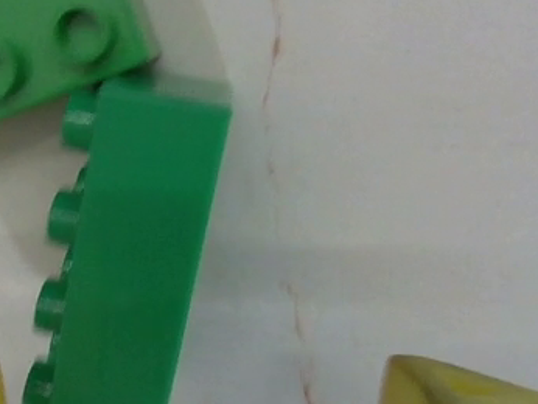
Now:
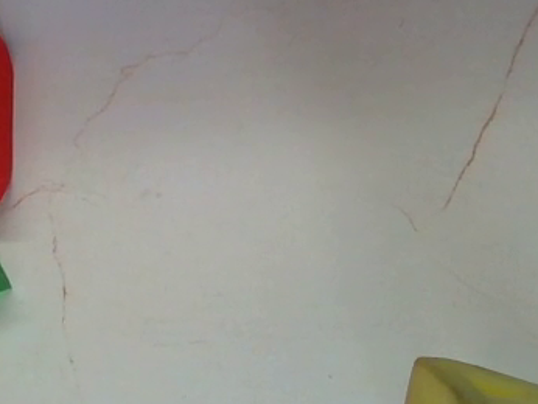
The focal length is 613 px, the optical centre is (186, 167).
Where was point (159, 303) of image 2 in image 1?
[461, 77]
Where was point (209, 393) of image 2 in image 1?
[516, 224]
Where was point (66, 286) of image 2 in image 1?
[282, 39]
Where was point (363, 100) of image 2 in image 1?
out of view
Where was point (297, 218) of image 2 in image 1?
out of view
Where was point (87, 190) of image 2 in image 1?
out of view
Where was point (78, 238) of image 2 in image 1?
out of view
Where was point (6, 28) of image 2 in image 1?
out of view
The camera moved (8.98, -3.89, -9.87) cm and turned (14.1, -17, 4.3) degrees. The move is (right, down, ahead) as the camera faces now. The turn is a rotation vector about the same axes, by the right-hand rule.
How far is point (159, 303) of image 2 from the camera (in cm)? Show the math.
In image 1: (461, 77)
Lens distortion: small
With the camera's turn undone = (461, 77) rotated by (-14.1, 17, -4.3) degrees = (713, 195)
Disparity in x = 713 - 159 = 554 px
Pixels from centre = 713 - 186 = 527 px
Depth = (focal length * move right - pixels from centre * move ahead) / disparity = (613 * 8.98 - 527 * (-9.87)) / 554 = (5504.74 - (-5201.49)) / 554 = 10706.23 / 554 = 19.3 cm
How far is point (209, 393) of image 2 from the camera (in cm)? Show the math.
In image 1: (516, 224)
Lens distortion: small
With the camera's turn undone = (516, 224) rotated by (-14.1, 17, -4.3) degrees = (850, 379)
Disparity in x = 850 - 209 = 641 px
Pixels from centre = 850 - 186 = 664 px
Depth = (focal length * move right - pixels from centre * move ahead) / disparity = (613 * 8.98 - 664 * (-9.87)) / 641 = (5504.74 - (-6553.68)) / 641 = 12058.42 / 641 = 18.8 cm
